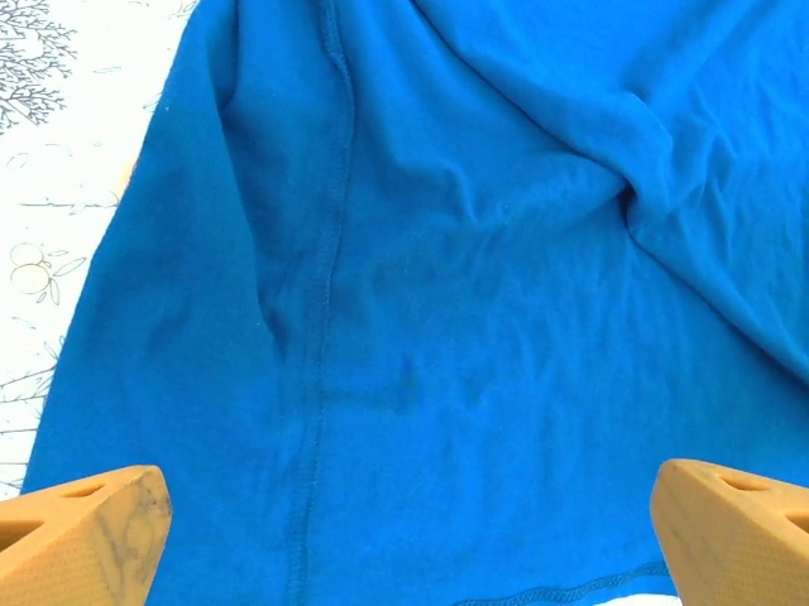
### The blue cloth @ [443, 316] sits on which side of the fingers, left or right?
right

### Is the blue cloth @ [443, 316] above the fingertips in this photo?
Yes.

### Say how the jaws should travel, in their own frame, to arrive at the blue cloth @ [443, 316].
1.5 cm right, then 2.2 cm down, then 11.5 cm forward.

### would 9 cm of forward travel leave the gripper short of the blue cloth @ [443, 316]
Yes.

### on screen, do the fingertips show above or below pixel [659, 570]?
Above.

